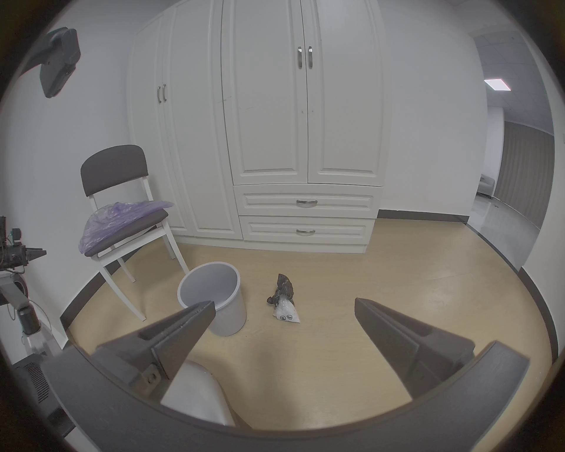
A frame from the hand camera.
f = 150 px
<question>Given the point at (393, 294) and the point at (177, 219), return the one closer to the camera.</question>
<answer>The point at (393, 294).</answer>
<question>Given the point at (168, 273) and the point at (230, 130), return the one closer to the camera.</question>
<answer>The point at (230, 130).</answer>
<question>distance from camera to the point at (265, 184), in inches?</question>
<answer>Approximately 30.4 inches.</answer>
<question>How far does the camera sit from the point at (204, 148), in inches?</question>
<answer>It's 27.9 inches away.</answer>
